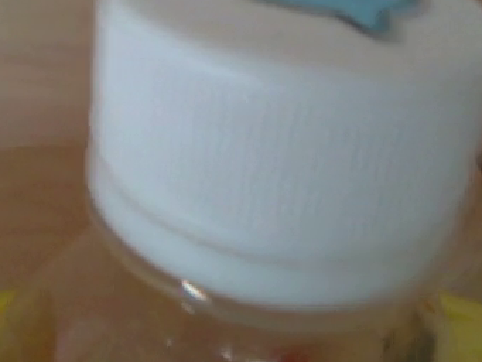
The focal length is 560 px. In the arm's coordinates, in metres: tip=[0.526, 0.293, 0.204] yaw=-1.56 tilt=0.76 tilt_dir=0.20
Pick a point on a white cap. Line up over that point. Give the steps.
White cap: at (297, 132)
Spot straight below the gripper: (214, 314)
Offset right in the image ≈ 0.016 m
Offset up in the image ≈ 0.024 m
Image right, in the arm's axes = (cos(yaw), sin(yaw)) = (cos(-1.56), sin(-1.56)) = (0.011, -1.000)
Image up, in the arm's axes = (-sin(yaw), cos(yaw)) = (1.000, 0.011)
Move = offset right · image right + offset up · image up = 0.016 · (0.011, -1.000) + 0.024 · (1.000, 0.011) = (0.024, -0.016) m
New position = tip + move = (0.526, 0.293) + (0.024, -0.016) = (0.550, 0.277) m
Length of the move = √(0.024² + (-0.016)²) = 0.029 m
Already lined up (within 0.02 m)? 0.029 ≥ 0.02, so no
